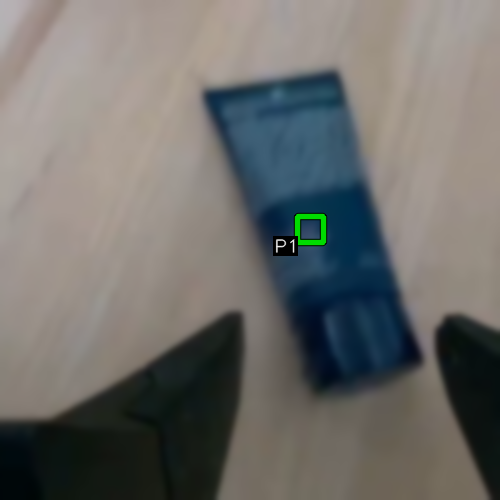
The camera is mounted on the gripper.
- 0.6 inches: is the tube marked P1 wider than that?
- yep
